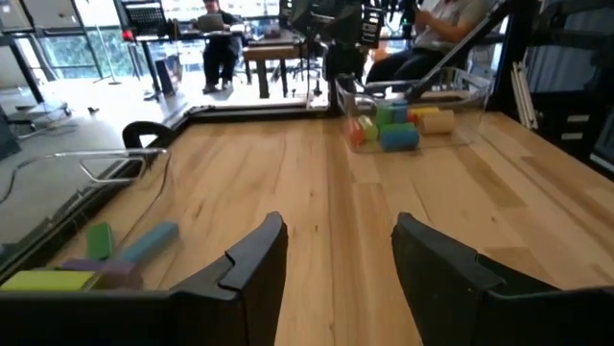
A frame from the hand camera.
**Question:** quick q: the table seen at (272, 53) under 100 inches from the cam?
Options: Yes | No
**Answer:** Yes

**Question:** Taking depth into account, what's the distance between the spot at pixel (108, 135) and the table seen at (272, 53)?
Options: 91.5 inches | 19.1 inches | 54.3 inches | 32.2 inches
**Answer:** 91.5 inches

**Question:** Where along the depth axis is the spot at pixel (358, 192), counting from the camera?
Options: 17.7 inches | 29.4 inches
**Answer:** 17.7 inches

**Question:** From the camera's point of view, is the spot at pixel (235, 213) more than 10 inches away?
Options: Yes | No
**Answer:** Yes

